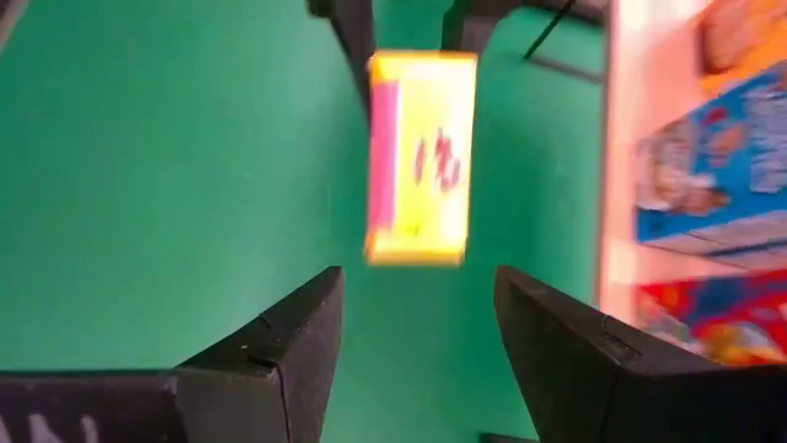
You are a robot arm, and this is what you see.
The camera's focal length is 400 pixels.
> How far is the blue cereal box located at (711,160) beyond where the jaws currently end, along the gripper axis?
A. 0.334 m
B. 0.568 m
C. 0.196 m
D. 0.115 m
D.
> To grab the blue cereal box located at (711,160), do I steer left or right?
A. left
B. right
B.
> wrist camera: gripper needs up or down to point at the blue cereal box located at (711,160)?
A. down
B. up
B.
